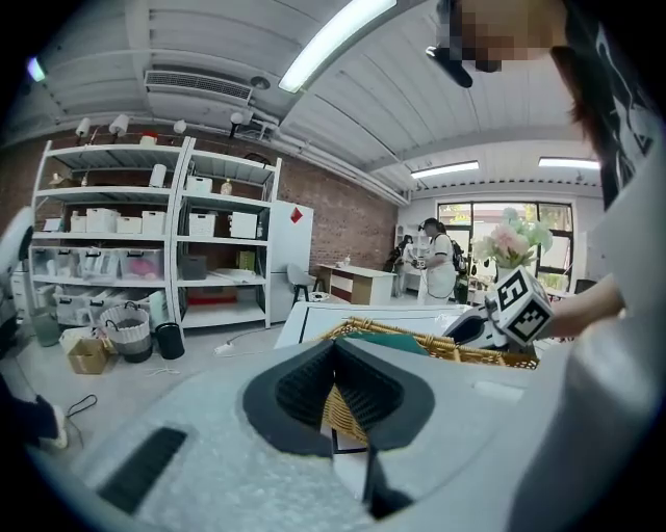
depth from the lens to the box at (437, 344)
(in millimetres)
From where the picture was taken, the box at (437, 344) is about 178 mm away.
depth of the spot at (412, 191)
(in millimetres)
From where the picture was taken, the spot at (412, 191) is about 4114 mm away.
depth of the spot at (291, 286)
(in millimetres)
From where the picture was taken, the spot at (291, 286) is about 1918 mm away.
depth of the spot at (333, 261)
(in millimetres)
From where the picture was taken, the spot at (333, 261) is about 3120 mm away.
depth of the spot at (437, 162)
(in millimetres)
From where the picture was taken, the spot at (437, 162) is about 2482 mm away.
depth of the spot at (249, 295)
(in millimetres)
From where the picture was taken, the spot at (249, 295) is about 2049 mm away.
